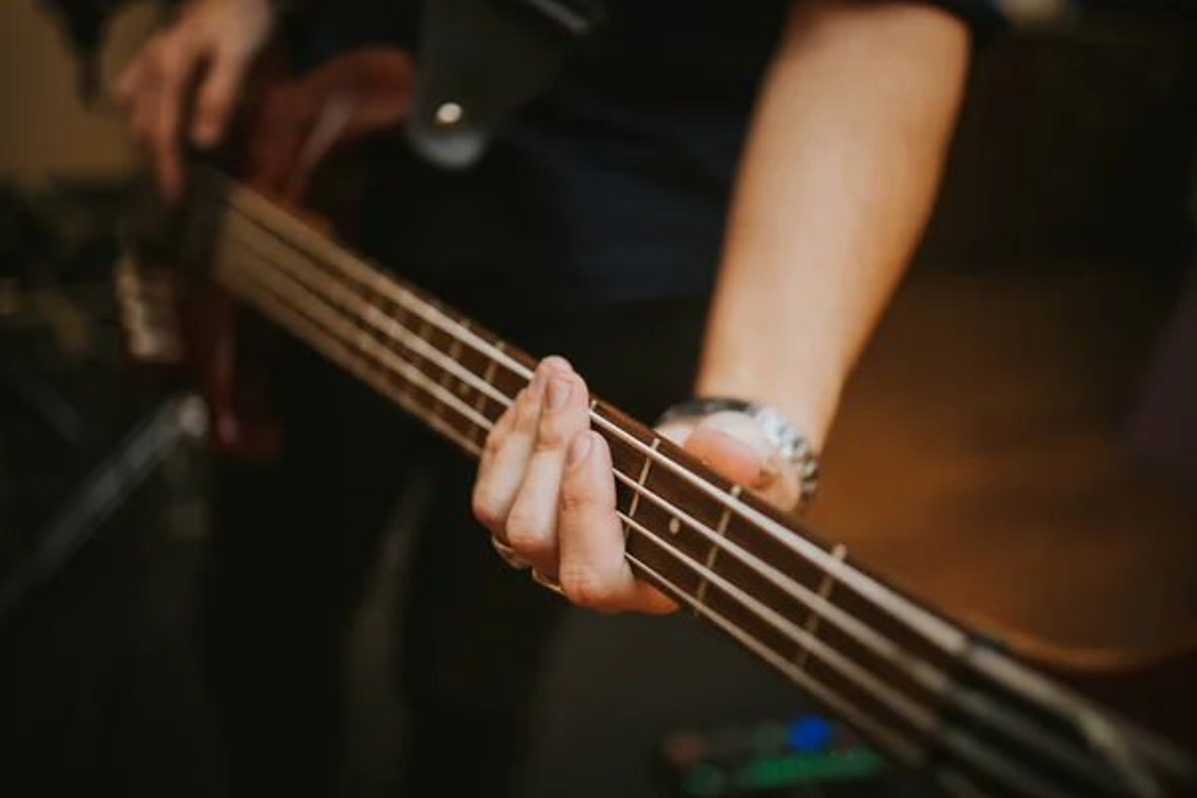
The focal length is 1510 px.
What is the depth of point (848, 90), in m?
0.77
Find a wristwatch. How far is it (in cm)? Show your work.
Position in the image: (771, 431)
Edges: (687, 399), (816, 465)
Apparent size = sqrt((816 - 687)**2 + (465 - 399)**2) = 145 px
Actual size ~ 6.9 cm
Distance from the camera = focal length * actual size / apparent size = 1510 * 6.9 / 145 = 71.9 cm
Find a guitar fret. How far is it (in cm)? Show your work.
Position in the image: (717, 543)
Edges: (699, 601), (737, 485)
Apparent size = sqrt((737 - 699)**2 + (601 - 485)**2) = 122 px
Actual size ~ 5.0 cm
Distance from the camera = focal length * actual size / apparent size = 1510 * 5.0 / 122 = 61.9 cm
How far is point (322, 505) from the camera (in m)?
0.97
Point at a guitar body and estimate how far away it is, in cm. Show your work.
Position in the image: (194, 300)
Edges: (210, 443), (334, 64)
Apparent size = sqrt((334 - 210)**2 + (443 - 64)**2) = 399 px
Actual size ~ 28.1 cm
Distance from the camera = focal length * actual size / apparent size = 1510 * 28.1 / 399 = 106.3 cm
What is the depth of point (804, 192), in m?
0.76
